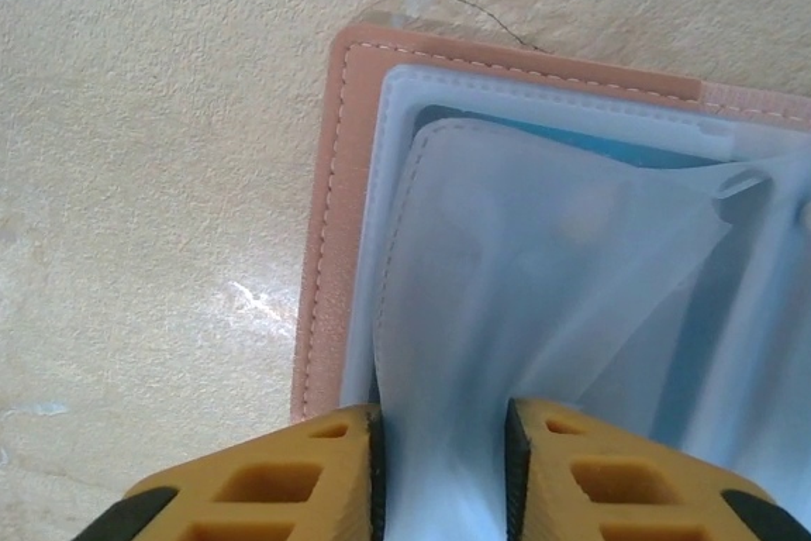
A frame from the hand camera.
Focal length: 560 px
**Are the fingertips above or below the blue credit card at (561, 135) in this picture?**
In the picture, the fingertips are below the blue credit card at (561, 135).

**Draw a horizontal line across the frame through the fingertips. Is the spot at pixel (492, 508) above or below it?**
The spot at pixel (492, 508) appears below the fingertips in the frame.

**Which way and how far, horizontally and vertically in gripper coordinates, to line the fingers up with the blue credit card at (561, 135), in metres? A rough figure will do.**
Move the gripper 0.02m to the right and 0.05m up.

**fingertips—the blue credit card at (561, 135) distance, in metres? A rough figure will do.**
The blue credit card at (561, 135) is 0.05m away.

